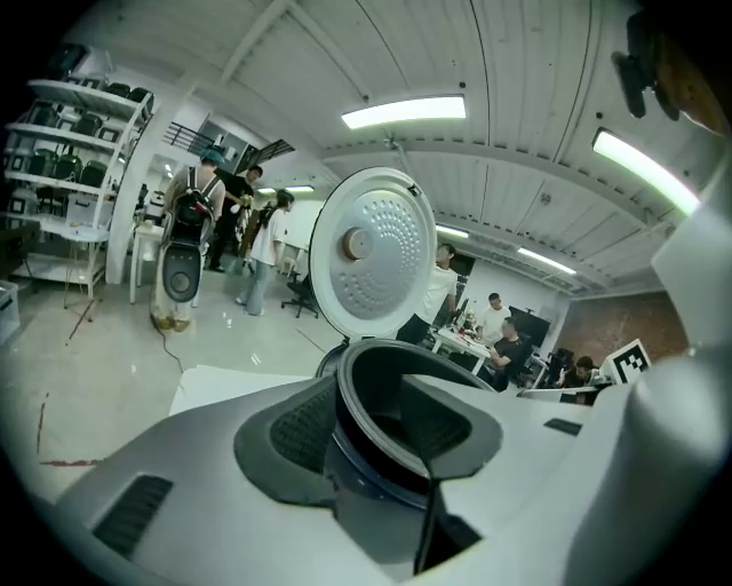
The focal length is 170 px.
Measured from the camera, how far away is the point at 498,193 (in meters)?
2.014

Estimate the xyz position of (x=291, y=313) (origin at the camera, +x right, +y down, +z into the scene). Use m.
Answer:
(-1.210, 0.329, 2.593)

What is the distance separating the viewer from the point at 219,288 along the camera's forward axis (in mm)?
2189

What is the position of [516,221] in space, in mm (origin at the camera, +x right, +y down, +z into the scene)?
(2613, -1246, 2352)

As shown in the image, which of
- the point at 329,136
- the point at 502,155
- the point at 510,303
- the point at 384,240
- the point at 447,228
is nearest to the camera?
the point at 384,240

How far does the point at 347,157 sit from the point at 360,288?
3003 mm

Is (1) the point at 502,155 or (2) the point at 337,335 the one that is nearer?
(1) the point at 502,155

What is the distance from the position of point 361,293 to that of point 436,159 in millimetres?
2697

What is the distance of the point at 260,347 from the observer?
1.573 metres

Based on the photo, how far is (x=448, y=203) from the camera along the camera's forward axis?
2.943m

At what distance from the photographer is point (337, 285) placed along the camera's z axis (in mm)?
223

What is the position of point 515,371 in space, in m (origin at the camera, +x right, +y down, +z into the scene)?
(1.749, 0.940, 1.570)

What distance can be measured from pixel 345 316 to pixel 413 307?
6.44 inches

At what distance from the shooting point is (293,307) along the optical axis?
281.6 cm

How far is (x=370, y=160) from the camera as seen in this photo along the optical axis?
8.315 ft

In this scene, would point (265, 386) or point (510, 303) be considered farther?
point (510, 303)

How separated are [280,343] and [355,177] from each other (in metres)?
1.999

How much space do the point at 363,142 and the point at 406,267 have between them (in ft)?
9.401

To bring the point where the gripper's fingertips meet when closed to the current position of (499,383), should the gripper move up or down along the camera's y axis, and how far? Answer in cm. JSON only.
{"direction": "down", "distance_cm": 100.9}

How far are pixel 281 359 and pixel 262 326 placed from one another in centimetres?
61.5

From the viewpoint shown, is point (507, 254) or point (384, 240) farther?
point (507, 254)

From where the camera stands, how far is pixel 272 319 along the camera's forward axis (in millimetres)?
2169

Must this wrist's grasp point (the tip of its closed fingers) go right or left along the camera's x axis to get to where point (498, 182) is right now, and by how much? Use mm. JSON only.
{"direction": "right", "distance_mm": 1778}

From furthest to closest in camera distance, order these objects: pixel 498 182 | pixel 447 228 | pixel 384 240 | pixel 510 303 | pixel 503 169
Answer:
1. pixel 510 303
2. pixel 447 228
3. pixel 498 182
4. pixel 503 169
5. pixel 384 240

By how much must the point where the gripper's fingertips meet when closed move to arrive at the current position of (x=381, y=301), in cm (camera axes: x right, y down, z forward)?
(1.6, -3.7, 18.3)

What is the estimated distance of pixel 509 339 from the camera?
171.8 cm

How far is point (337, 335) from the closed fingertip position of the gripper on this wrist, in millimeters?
2522
